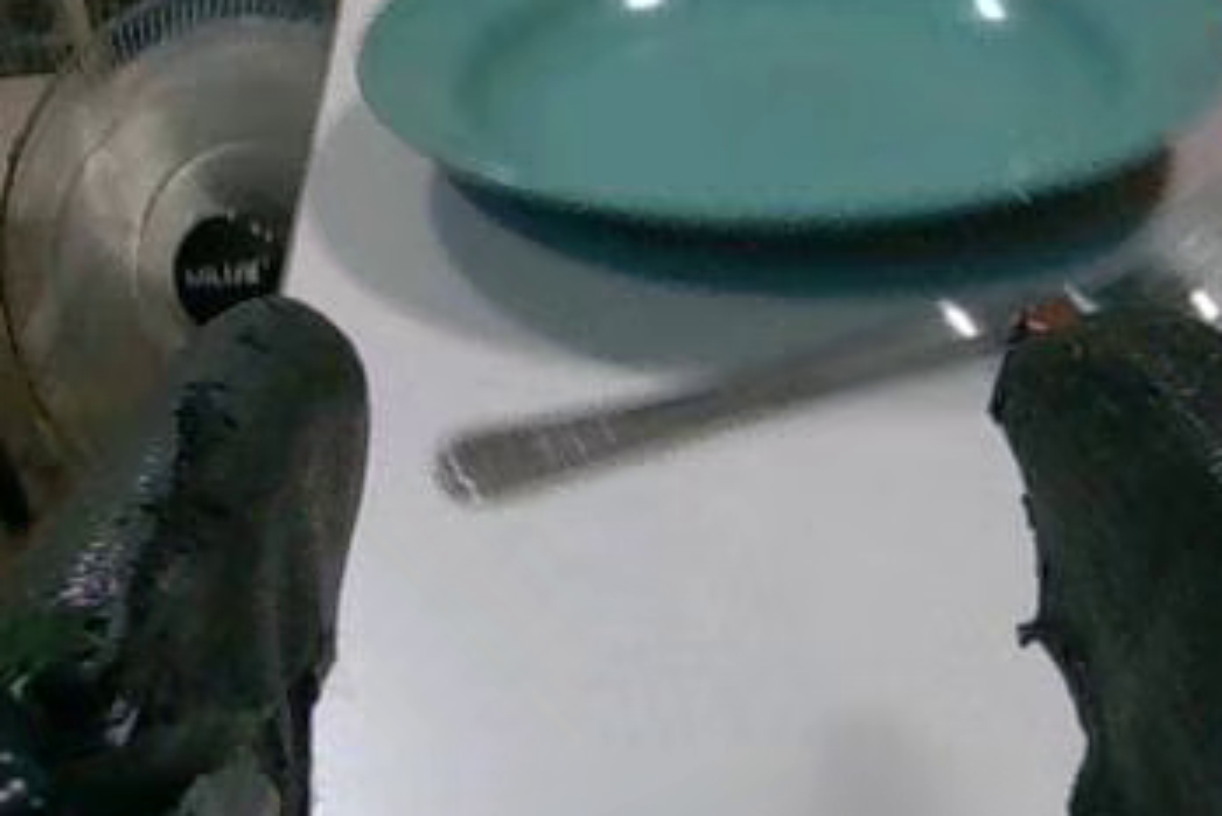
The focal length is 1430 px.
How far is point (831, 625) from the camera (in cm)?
23.9
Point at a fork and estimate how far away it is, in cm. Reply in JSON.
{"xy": [1206, 243], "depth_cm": 32.8}
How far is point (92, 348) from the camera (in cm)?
110.6
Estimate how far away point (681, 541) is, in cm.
25.9
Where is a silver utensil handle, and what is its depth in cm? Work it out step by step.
Position in the image: (484, 467)
Edges: (435, 477), (1005, 331)
Size in pixels = √((1005 - 435)² + (477 - 331)²) = 588 px
Physical size ≈ 12.4 cm
Distance from the camera = focal length × physical size / size in pixels = 1430 × 12.4 / 588 = 30.2 cm
